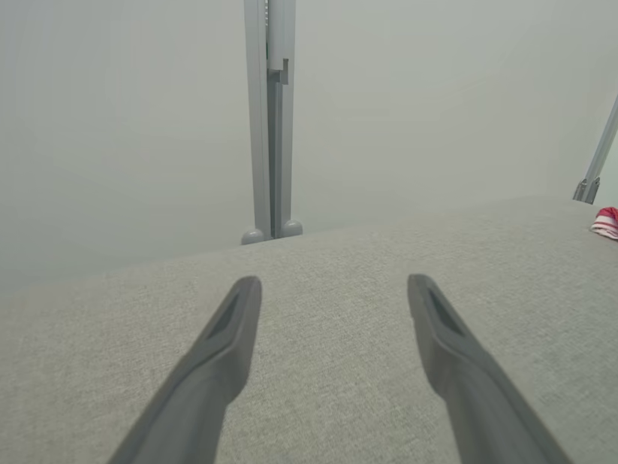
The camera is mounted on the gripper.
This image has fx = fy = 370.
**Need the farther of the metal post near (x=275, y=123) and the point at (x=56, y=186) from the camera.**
the metal post near (x=275, y=123)

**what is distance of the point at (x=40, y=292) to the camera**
10.4 inches

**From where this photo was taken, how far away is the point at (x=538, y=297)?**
9.6 inches

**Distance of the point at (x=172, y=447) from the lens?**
2.2 inches

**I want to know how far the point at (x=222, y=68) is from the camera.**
20.5 inches

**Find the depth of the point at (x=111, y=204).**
20.5 inches

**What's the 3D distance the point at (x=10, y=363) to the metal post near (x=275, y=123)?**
18.9 inches

